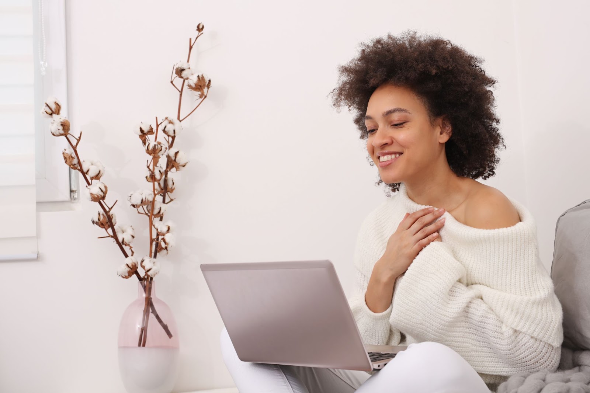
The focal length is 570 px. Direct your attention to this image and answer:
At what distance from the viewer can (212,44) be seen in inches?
82.7

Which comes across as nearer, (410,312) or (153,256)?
(410,312)

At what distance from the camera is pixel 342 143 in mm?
2172

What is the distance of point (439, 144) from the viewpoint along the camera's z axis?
1470 mm

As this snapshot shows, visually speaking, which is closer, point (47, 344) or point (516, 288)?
point (516, 288)

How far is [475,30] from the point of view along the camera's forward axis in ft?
7.44

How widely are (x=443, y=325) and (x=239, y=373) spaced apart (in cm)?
46

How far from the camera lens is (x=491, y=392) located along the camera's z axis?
1.16 m

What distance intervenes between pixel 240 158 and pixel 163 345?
2.34ft

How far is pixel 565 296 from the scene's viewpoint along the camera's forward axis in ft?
4.28

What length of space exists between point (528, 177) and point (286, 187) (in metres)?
0.95

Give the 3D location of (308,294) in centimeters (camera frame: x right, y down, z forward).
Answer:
(2, 16, 95)

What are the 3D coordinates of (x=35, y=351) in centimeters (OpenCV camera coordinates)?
(-87, 52, 191)

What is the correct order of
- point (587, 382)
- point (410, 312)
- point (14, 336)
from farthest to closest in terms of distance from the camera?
point (14, 336), point (410, 312), point (587, 382)

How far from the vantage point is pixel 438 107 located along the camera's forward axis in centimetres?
146

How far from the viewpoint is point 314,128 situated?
2158mm

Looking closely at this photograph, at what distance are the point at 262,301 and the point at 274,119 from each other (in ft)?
3.97

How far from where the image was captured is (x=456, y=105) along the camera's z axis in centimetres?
146

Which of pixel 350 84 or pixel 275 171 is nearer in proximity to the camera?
pixel 350 84

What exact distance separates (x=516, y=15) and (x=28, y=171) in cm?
193

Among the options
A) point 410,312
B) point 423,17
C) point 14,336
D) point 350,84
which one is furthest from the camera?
point 423,17

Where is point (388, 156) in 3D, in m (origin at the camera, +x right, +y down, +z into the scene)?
(0.24, -0.10, 1.43)

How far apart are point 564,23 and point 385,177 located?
3.23 ft
